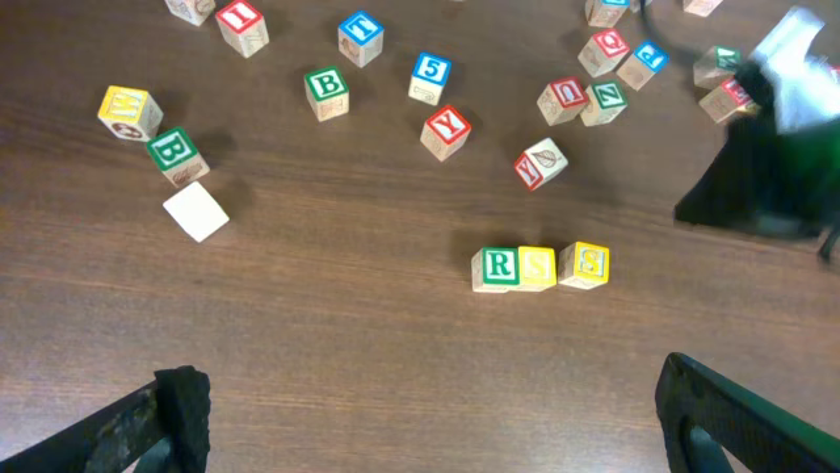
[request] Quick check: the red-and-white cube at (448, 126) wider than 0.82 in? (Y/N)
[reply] Y
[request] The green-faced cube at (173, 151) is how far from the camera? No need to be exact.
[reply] The green-faced cube at (173, 151) sits about 13 in away.
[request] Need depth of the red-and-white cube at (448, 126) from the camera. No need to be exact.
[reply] Roughly 15 in from the viewpoint.
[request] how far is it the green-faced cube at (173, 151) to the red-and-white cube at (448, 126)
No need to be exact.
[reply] About 9 in, straight-line.
